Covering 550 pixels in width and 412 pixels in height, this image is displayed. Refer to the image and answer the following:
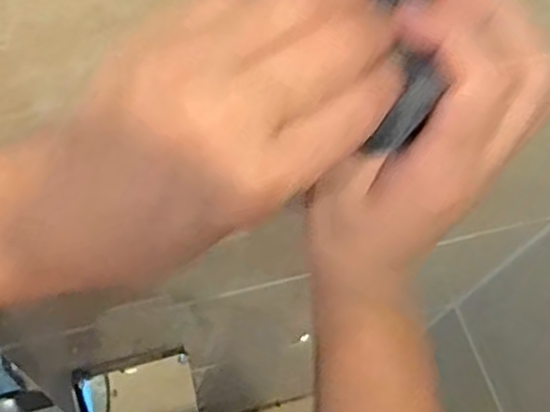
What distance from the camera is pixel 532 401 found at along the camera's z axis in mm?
821

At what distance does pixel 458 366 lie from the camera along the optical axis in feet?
3.652

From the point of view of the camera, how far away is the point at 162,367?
70.3 cm

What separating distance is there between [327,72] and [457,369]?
101.1cm

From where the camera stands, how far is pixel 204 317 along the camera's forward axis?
116.8 centimetres

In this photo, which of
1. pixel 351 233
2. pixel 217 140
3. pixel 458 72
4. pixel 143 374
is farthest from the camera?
pixel 143 374

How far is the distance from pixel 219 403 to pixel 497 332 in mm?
518

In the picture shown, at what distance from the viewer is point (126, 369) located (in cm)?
69.2

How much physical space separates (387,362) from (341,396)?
1.14 inches

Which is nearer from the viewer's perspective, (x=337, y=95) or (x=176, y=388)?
(x=337, y=95)

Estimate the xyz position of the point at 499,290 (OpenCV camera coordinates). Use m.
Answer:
(0.273, 0.104, 0.820)

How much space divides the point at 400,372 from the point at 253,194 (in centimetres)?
12.7

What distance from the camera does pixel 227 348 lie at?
3.792ft

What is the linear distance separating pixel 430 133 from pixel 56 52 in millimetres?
149

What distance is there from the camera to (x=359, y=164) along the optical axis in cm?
26.8

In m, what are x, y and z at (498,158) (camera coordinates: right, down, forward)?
(0.085, -0.018, 0.259)

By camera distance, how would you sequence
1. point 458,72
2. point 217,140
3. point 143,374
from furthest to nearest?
point 143,374, point 458,72, point 217,140

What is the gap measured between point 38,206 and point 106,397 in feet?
1.732

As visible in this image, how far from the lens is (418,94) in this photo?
9.38 inches

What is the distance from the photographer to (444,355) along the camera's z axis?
3.671 ft

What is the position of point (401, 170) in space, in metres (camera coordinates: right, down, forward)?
(0.049, -0.014, 0.259)

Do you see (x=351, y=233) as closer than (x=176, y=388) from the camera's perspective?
Yes
